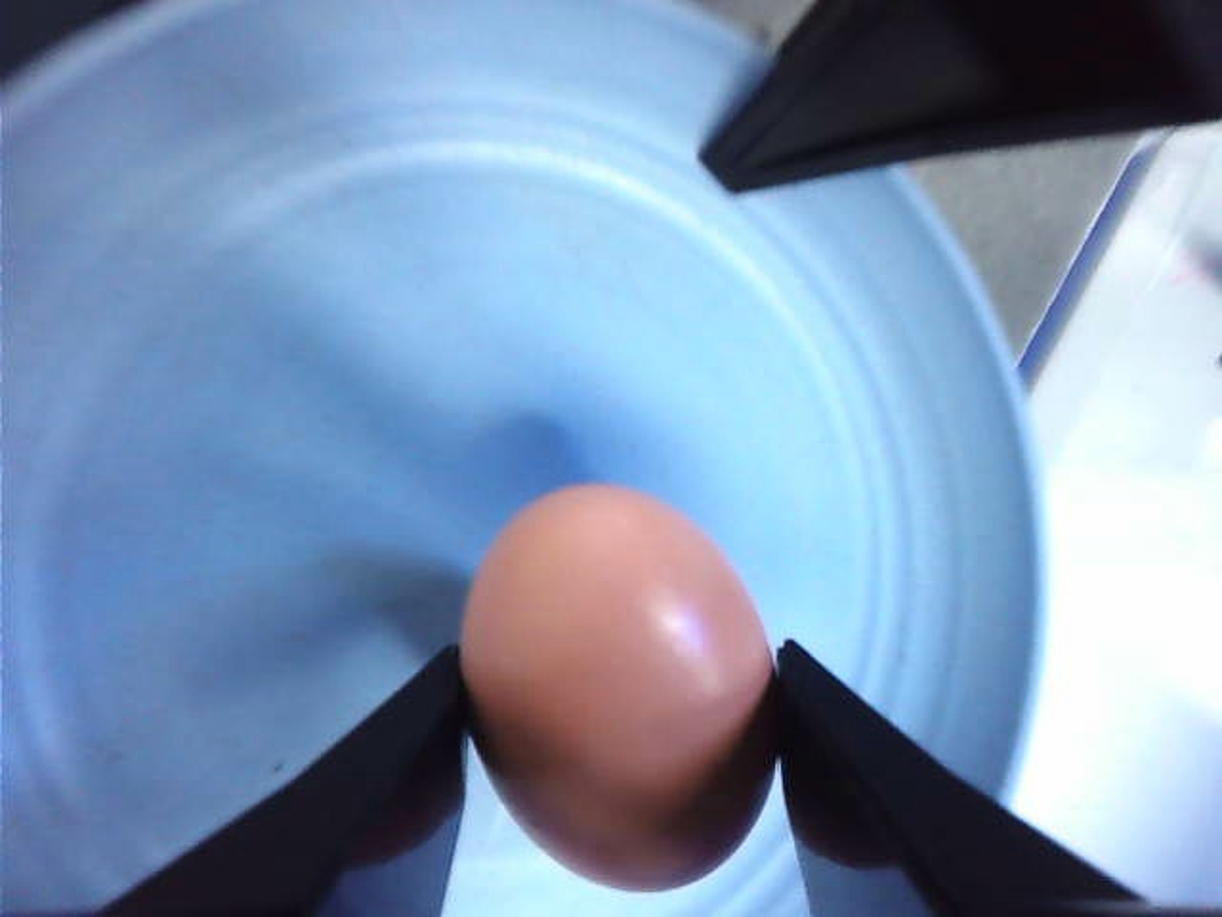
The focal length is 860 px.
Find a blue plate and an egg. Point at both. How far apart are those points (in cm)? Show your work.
Blue plate: pixel (354, 390), depth ≈ 16.2 cm
Egg: pixel (617, 660), depth ≈ 9.8 cm
Gap across the image ≈ 6.1 cm
Depth gap = 16.2 − 9.8 = 6.4 cm
Total distance = √(gap across the image² + depth gap²) = √(6.1² + 6.4²) = 8.8 cm
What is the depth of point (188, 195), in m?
0.15
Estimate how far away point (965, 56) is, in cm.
13.7
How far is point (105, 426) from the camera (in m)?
0.15
